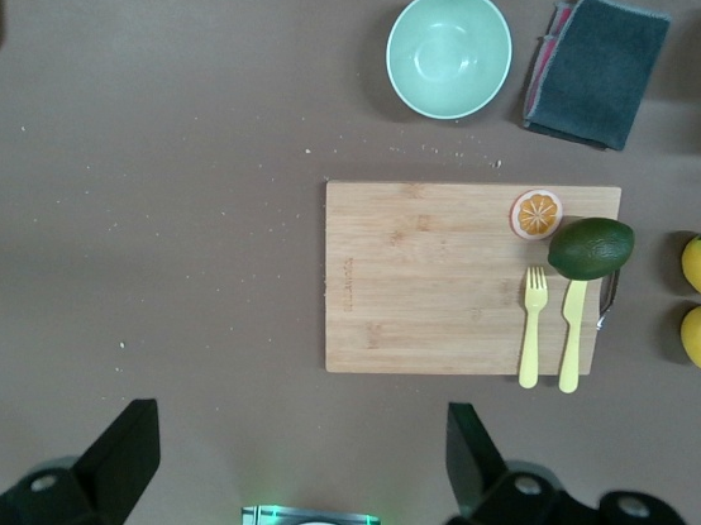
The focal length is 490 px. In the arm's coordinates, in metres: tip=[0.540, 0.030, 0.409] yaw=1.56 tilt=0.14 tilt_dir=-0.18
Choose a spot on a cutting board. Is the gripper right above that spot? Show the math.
Cutting board: at (428, 259)
Where the gripper would land: (334, 200)
Error right in the picture ≈ 0.107 m
Error up in the picture ≈ -0.070 m
Picture right, in the arm's axes = (cos(yaw), sin(yaw)) = (cos(1.56), sin(1.56)) = (0.011, 1.000)
Picture up, in the arm's axes = (-sin(yaw), cos(yaw)) = (-1.000, 0.011)
Move = error right · picture right + error up · picture up = 0.107 · (0.011, 1.000) + (-0.070) · (-1.000, 0.011) = (0.071, 0.106) m
Goal = tip + move = (0.540, 0.030) + (0.071, 0.106) = (0.611, 0.136) m
Distance to move = √(0.071² + 0.106²) = 0.128 m
Lined up (within 0.02 m)? 0.128 ≥ 0.02, so no
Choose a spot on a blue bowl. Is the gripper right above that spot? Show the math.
Blue bowl: at (451, 38)
Where the gripper would land: (334, 200)
Error right in the picture ≈ 0.120 m
Error up in the picture ≈ 0.168 m
Picture right, in the arm's axes = (cos(yaw), sin(yaw)) = (cos(1.56), sin(1.56)) = (0.011, 1.000)
Picture up, in the arm's axes = (-sin(yaw), cos(yaw)) = (-1.000, 0.011)
Move = error right · picture right + error up · picture up = 0.120 · (0.011, 1.000) + 0.168 · (-1.000, 0.011) = (-0.167, 0.122) m
Goal = tip + move = (0.540, 0.030) + (-0.167, 0.122) = (0.373, 0.152) m
Distance to move = √((-0.167)² + 0.122²) = 0.207 m
Lined up (within 0.02 m)? 0.207 ≥ 0.02, so no
